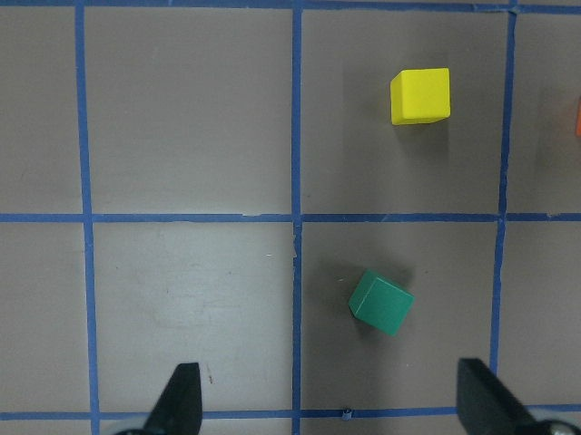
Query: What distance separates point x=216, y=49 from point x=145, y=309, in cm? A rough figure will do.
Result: About 31 cm.
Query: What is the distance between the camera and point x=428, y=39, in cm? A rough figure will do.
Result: About 48 cm.
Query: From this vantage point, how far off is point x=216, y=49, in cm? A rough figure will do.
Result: About 47 cm.
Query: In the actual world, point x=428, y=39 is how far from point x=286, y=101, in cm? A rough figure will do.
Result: About 17 cm.
